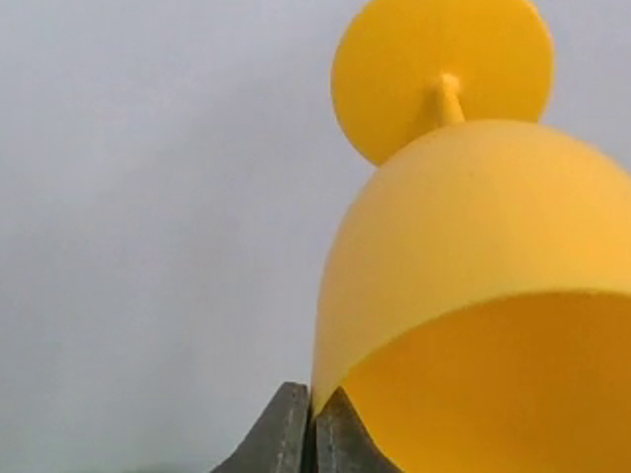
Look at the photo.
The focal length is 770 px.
1. Estimate how far from the lens the spot at pixel (x=404, y=378) is. Tell me briefly.
The spot at pixel (x=404, y=378) sits about 18.0 centimetres away.
2. distance camera the spot at pixel (x=97, y=357)
Tell me briefly.
55.8 centimetres.
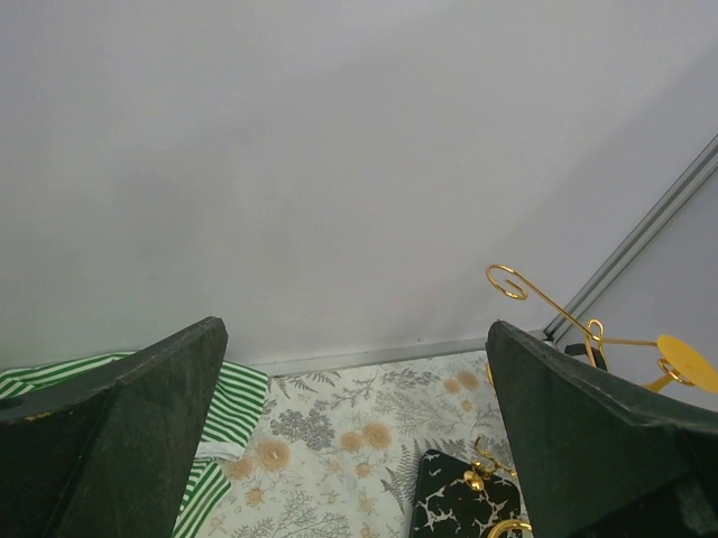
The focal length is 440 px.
3. Estimate how far from the lens the spot at pixel (x=425, y=66) is. Tell me briefly.
The spot at pixel (x=425, y=66) sits about 40.6 centimetres away.
4. distance camera the spot at pixel (x=53, y=299)
Tell me briefly.
42.9 centimetres.
